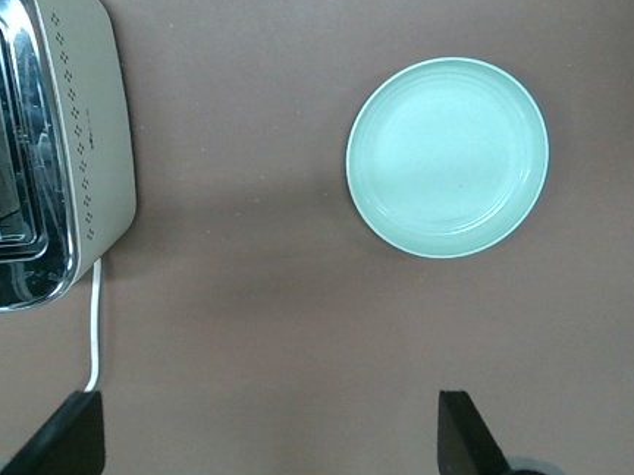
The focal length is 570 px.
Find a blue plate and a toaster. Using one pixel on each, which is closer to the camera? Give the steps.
Blue plate: pixel (448, 138), depth ≈ 56.7 cm
Toaster: pixel (8, 49), depth ≈ 36.7 cm
Comparison: 36.7 < 56.7
Answer: toaster
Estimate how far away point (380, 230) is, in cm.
57.2
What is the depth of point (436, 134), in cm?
56.6
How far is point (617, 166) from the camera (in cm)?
58.3
